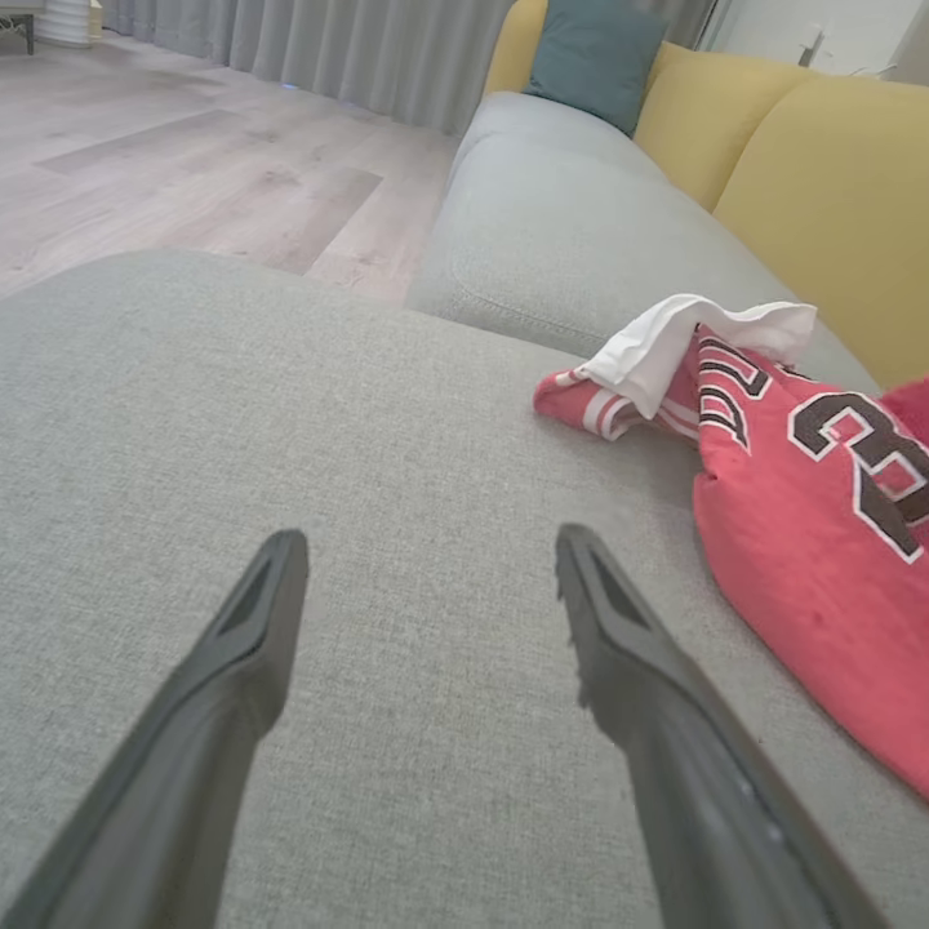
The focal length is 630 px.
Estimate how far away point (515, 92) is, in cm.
246.4
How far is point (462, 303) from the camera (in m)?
0.64
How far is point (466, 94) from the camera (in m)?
3.29
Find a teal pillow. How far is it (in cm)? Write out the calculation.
Position in the image: (603, 36)
Endpoints: (540, 41), (647, 74)
Size in the image = sqrt((647 - 540)^2 + (74 - 41)^2) = 112 px
Actual size ≈ 42.7 cm
Distance = focal length * actual size / size in the image = 630 * 42.7 / 112 = 240.2 cm
